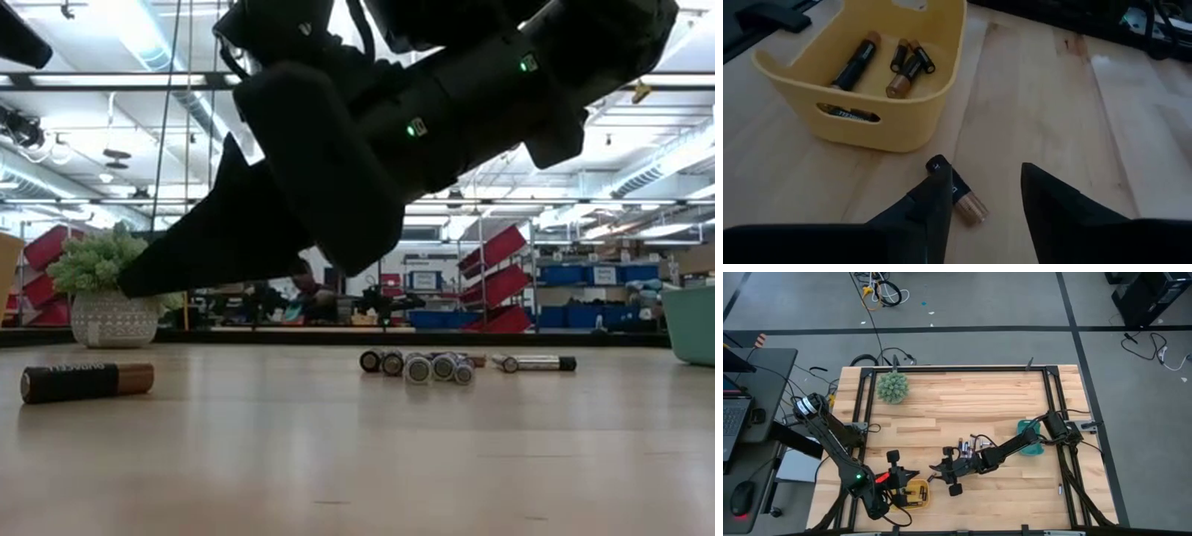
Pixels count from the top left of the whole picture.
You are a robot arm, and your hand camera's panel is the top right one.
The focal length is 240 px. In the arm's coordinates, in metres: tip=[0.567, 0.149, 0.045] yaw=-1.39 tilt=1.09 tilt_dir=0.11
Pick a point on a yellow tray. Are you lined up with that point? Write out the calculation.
Yellow tray: at (891, 125)
Going straight down, the gripper lands at: (967, 210)
Offset right in the picture ≈ -0.049 m
Offset up in the picture ≈ 0.034 m
Picture right, in the arm's axes = (cos(yaw), sin(yaw)) = (cos(-1.39), sin(-1.39)) = (0.180, -0.984)
Picture up, in the arm's axes = (-sin(yaw), cos(yaw)) = (0.984, 0.180)
Move = offset right × picture right + offset up × picture up = -0.049 × (0.180, -0.984) + 0.034 × (0.984, 0.180) = (0.025, 0.054) m
Goal = tip + move = (0.567, 0.149) + (0.025, 0.054) = (0.592, 0.203) m
Length of the move = √(0.025² + 0.054²) = 0.060 m
Lined up (within 0.02 m)? 0.060 ≥ 0.02, so no
